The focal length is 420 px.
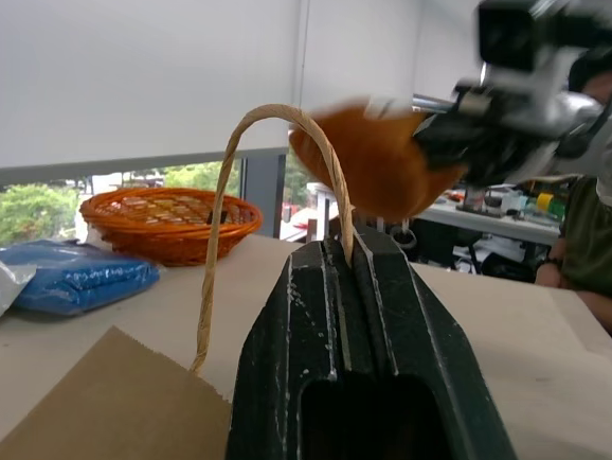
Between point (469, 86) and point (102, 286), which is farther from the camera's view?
point (102, 286)

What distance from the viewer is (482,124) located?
0.814ft

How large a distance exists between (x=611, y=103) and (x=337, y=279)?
0.975ft

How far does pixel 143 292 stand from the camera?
0.516 metres

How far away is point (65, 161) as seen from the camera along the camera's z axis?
816 millimetres

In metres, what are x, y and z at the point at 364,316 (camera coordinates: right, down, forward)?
(0.009, 0.014, 0.067)

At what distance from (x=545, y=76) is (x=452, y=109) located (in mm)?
54

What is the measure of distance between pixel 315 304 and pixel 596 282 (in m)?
1.088

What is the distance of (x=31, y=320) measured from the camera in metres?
0.429

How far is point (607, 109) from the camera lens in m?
0.278

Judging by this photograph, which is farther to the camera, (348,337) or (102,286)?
(102,286)

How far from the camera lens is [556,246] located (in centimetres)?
102.3

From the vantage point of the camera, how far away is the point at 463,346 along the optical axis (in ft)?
0.204

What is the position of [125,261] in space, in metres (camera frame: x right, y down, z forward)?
(-0.218, 0.038, 0.500)

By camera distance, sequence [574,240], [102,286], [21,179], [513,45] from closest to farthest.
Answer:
[513,45]
[102,286]
[21,179]
[574,240]

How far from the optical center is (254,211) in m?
0.670

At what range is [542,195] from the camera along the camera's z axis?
1339mm

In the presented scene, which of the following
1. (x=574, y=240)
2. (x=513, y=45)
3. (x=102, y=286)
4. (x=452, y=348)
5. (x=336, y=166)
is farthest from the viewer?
(x=574, y=240)

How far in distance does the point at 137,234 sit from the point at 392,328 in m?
0.527

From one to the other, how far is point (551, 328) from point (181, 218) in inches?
22.78

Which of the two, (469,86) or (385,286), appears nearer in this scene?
(385,286)

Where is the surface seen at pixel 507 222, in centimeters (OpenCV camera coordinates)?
(57.8, -2.3, 121.0)

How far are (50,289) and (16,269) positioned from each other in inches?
1.72
